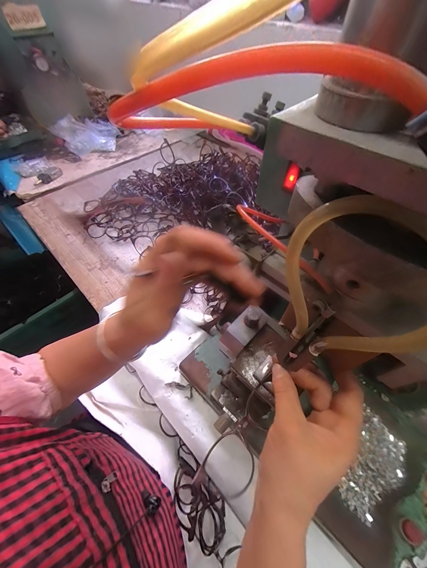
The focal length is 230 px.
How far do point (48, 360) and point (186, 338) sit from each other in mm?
240

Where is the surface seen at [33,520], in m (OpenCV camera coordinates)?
(-0.141, 0.185, 0.177)

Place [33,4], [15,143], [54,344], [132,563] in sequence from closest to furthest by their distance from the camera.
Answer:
[132,563]
[54,344]
[33,4]
[15,143]

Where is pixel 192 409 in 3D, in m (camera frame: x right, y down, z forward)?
(-0.038, 0.225, 0.406)

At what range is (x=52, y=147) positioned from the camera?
82.1 centimetres

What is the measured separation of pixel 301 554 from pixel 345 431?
96 millimetres

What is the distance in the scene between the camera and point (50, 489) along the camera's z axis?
0.664 feet

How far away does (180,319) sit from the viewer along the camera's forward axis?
502 millimetres

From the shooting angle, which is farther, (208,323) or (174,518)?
(208,323)

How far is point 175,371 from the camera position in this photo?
1.464 ft

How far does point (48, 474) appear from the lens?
212 mm

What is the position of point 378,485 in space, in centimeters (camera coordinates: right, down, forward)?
(23.0, 28.1, 31.6)

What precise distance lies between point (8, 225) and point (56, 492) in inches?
42.38

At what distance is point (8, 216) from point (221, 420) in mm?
1100

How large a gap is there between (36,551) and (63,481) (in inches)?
2.12

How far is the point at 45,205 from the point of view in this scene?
2.310 feet

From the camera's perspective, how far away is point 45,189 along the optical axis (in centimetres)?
74.7

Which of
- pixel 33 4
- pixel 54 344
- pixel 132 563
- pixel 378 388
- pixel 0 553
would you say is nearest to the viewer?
pixel 0 553

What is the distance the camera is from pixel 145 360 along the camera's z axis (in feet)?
1.471

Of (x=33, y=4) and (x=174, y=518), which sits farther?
(x=33, y=4)

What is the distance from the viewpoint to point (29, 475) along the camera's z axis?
0.203m

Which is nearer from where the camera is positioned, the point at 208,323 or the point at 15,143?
the point at 208,323

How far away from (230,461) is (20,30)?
107.6 centimetres
